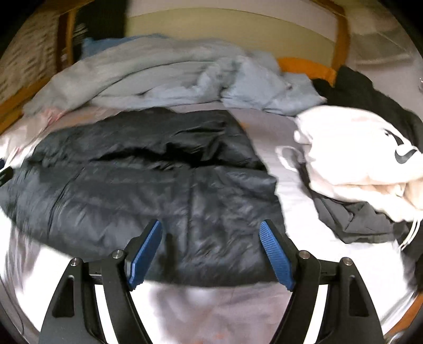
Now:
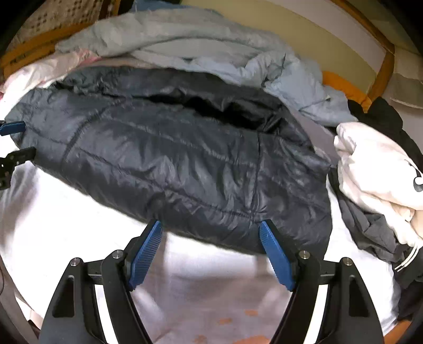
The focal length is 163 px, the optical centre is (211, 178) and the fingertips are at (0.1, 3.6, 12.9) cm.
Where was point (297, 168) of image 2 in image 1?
[238, 196]
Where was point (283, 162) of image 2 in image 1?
[219, 195]
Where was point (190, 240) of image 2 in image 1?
[155, 282]
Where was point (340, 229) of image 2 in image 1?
[318, 232]
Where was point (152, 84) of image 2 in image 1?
[105, 141]
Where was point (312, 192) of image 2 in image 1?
[256, 218]
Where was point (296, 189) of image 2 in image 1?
[236, 221]
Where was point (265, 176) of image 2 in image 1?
[198, 219]
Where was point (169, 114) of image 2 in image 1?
[116, 175]
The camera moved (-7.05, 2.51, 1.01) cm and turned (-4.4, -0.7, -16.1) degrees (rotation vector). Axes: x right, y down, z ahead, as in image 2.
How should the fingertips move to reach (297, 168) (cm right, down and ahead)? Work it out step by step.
Same point in image 1: (238, 196)
Lens distortion: too large to triangulate
Estimated depth ≈ 15.7 cm
Right of the camera ≈ 9.1 cm
Down from the camera ≈ -1.0 cm
From the fingertips = (right, down, depth) - fingertips = (9.1, -1.0, 15.7) - (0.1, 3.6, 12.9) = (9.0, -4.6, 2.8) cm
Between the fingers? no
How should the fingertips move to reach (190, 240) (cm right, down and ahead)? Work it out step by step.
Same point in image 1: (155, 282)
Lens distortion: too large to triangulate
Estimated depth ≈ 14.3 cm
Right of the camera ≈ -1.9 cm
Down from the camera ≈ 5.7 cm
From the fingertips = (right, down, depth) - fingertips = (-1.9, 5.7, 14.3) - (0.1, 3.6, 12.9) = (-2.0, 2.1, 1.4) cm
Between the fingers? no
